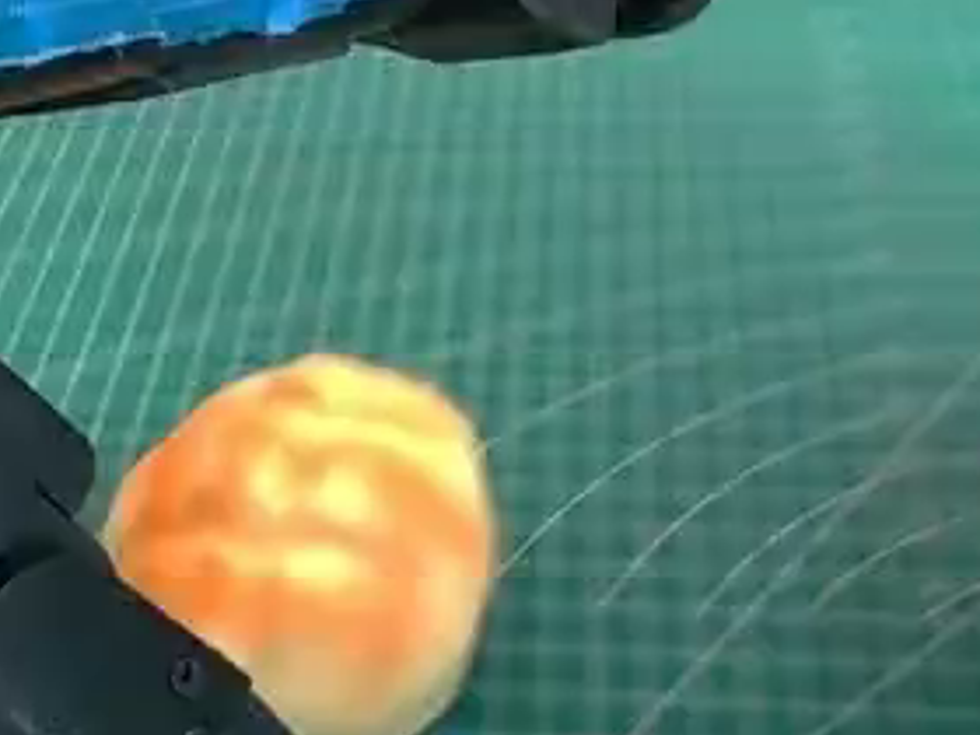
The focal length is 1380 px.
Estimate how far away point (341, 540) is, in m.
0.236
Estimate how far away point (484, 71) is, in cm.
40.9
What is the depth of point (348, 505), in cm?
24.0
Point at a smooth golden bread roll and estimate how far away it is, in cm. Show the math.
Position in the image: (313, 519)
Edge pixels: (200, 407), (467, 659)
Span in pixels = sqrt((467 - 200)^2 + (659 - 407)^2) = 367 px
Physical span ≈ 6.8 cm
Depth = focal length * physical span / span in pixels = 1380 * 6.8 / 367 = 25.6 cm
